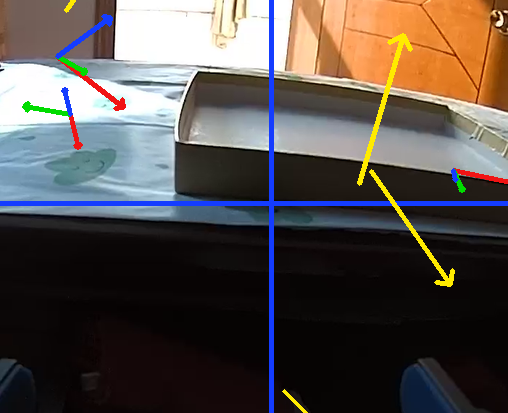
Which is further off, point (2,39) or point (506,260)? Point (2,39)
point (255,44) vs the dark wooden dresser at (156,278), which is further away Point (255,44)
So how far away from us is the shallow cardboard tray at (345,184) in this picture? Around 247 mm
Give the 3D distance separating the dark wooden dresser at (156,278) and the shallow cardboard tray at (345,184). Around 116 mm
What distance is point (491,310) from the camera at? Around 250 mm
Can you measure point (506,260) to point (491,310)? Around 37 mm
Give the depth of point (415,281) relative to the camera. Around 231 mm
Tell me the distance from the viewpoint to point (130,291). Around 218 mm
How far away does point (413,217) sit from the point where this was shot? Around 247 mm
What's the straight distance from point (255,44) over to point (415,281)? Around 3164 mm
